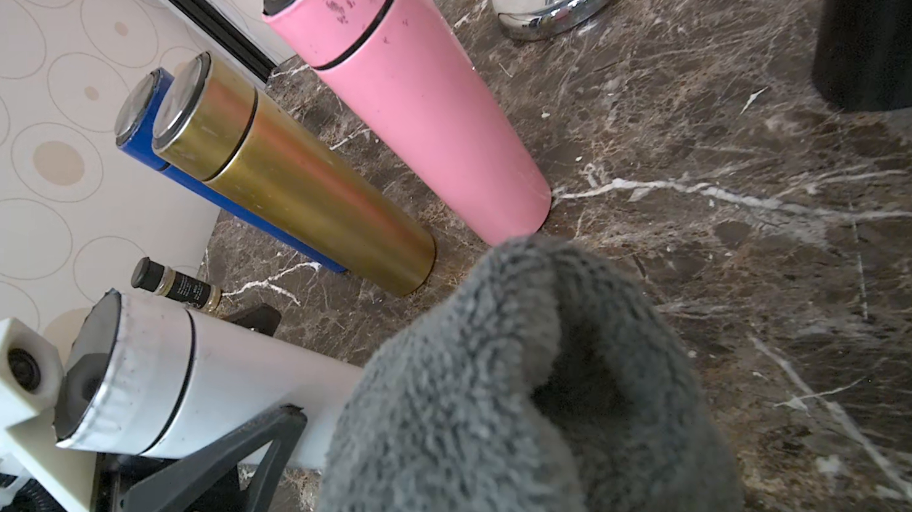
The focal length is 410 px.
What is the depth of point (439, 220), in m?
0.38
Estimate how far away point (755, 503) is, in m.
0.20
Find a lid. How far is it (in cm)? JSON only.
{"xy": [137, 103], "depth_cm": 29.0}
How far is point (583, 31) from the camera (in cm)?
35.1
